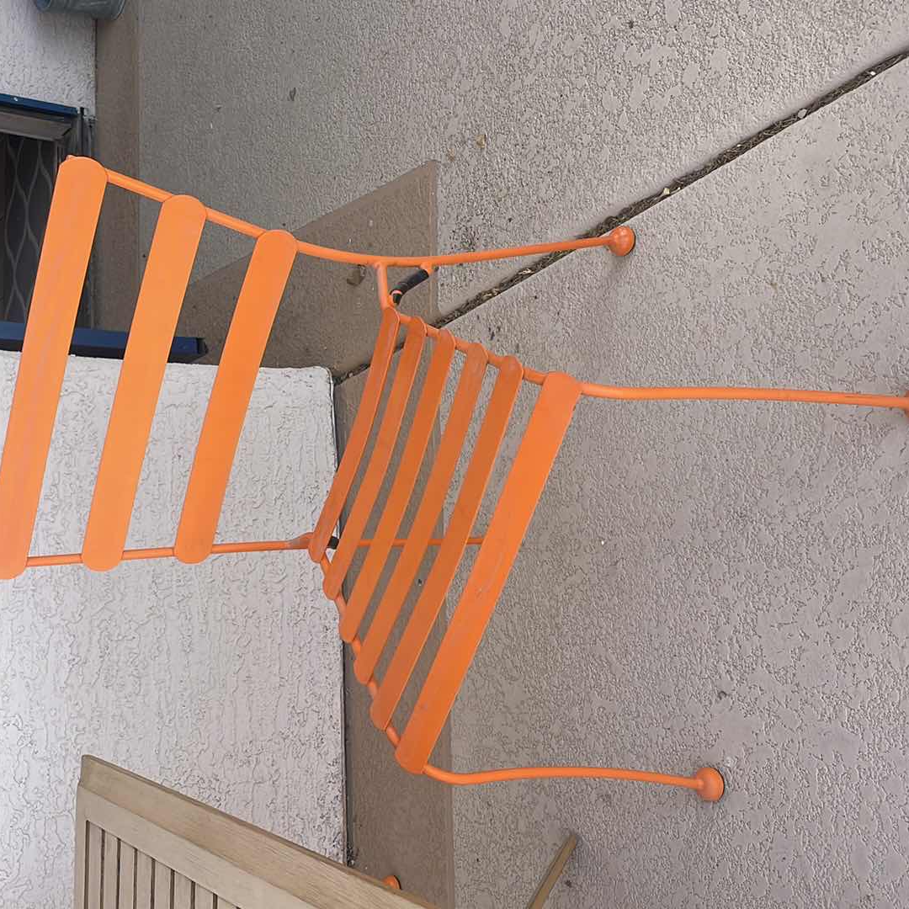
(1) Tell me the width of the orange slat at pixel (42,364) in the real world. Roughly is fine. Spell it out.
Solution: Five centimetres.
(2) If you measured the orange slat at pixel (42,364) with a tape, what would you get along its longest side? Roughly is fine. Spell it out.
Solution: Forty-three centimetres.
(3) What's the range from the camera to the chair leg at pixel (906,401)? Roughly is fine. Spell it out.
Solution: One hundred fifty-three centimetres.
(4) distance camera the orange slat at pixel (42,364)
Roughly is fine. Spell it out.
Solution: One hundred forty-four centimetres.
